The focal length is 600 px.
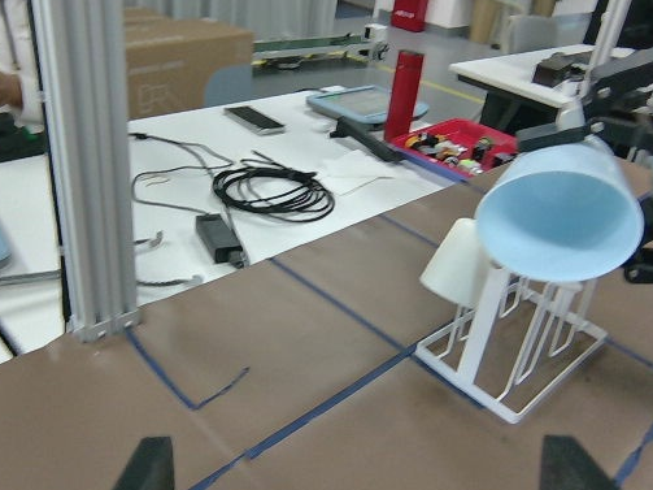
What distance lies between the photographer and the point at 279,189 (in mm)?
1162

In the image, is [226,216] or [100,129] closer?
[100,129]

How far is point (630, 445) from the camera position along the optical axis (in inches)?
24.88

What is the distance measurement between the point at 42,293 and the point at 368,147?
808 millimetres

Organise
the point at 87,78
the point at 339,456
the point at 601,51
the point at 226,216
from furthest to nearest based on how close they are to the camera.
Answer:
the point at 601,51 > the point at 226,216 > the point at 339,456 > the point at 87,78

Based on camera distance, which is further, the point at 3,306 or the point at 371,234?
the point at 371,234

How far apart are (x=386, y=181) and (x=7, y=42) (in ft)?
3.078

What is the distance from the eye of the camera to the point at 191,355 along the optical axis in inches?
25.36

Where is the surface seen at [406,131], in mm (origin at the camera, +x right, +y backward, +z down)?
(192, -1438, -270)

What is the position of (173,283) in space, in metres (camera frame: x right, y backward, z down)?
(-0.217, -0.853, 0.055)

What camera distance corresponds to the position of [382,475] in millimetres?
554

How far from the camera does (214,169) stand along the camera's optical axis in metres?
1.202

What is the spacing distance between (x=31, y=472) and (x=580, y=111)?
502 millimetres

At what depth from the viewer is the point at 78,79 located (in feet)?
1.592

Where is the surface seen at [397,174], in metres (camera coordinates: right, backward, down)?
(0.154, -1.301, -0.152)

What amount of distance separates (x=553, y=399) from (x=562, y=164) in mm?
389

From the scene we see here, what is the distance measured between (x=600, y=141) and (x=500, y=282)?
0.202m

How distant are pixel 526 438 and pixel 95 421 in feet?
1.380

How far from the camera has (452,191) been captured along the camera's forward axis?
1089 mm

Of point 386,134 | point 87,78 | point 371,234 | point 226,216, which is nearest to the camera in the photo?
point 87,78

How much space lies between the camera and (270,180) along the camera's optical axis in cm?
119.1

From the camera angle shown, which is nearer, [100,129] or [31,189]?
[100,129]

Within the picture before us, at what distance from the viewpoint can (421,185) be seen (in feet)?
4.179
